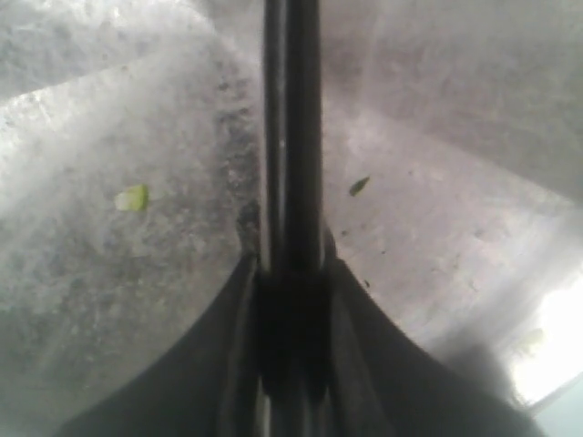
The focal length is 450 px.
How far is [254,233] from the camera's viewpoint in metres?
0.13

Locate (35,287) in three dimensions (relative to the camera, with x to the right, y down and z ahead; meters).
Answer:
(-0.073, 0.025, 0.129)

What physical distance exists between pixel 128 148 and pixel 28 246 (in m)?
0.04

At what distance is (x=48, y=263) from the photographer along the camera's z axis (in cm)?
12.8

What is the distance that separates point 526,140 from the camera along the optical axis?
0.13 meters

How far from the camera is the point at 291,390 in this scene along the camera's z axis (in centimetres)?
10.7

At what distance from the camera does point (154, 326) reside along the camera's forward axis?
133mm

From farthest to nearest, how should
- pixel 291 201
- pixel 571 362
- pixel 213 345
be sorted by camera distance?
pixel 571 362
pixel 291 201
pixel 213 345

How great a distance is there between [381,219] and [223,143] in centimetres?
5.0

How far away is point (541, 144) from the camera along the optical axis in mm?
129

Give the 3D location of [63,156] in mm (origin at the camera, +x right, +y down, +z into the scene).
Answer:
(-61, -11, 122)

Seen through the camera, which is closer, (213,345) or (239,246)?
(213,345)

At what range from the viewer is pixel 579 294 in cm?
14.1

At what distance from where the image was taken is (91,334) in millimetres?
133

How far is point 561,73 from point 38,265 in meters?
0.15

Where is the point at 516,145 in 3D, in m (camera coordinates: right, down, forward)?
(0.064, -0.015, 0.128)

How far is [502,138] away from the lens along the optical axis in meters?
0.13

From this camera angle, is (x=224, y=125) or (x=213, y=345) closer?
(x=213, y=345)

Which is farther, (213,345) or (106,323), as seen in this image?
(106,323)

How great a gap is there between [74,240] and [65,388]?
4.6 centimetres

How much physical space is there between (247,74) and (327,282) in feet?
0.19

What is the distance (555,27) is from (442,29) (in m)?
0.03

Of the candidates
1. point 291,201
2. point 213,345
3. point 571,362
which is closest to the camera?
point 213,345
